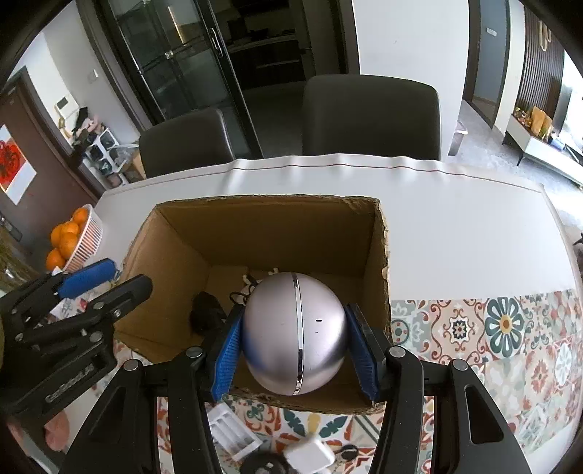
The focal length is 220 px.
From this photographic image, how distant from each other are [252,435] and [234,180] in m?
0.46

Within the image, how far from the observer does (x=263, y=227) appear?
212mm

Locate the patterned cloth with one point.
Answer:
(492,335)

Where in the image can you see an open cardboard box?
(379, 255)

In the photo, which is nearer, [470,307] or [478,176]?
[470,307]

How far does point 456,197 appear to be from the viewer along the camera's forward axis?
32.9 cm

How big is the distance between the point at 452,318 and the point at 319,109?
0.56 m

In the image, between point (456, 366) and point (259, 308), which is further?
point (259, 308)

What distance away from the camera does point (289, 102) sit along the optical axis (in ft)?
7.11

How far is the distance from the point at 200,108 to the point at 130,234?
1286 millimetres

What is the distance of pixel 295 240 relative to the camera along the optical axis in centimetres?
22.4

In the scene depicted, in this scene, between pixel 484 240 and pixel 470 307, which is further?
pixel 484 240

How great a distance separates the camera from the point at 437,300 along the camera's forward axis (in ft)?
0.83

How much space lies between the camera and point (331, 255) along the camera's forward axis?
237 millimetres

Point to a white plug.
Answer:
(310, 456)

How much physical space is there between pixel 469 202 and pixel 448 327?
0.24m

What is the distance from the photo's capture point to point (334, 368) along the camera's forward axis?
93 mm

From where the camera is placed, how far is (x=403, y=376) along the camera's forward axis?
0.200 ft

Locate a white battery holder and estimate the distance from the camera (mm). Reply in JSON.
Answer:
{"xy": [233, 430], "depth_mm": 208}

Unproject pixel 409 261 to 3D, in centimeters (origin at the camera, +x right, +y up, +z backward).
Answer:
(16.3, -1.5, -29.1)

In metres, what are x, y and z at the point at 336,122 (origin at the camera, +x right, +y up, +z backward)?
(0.112, 0.341, -0.520)
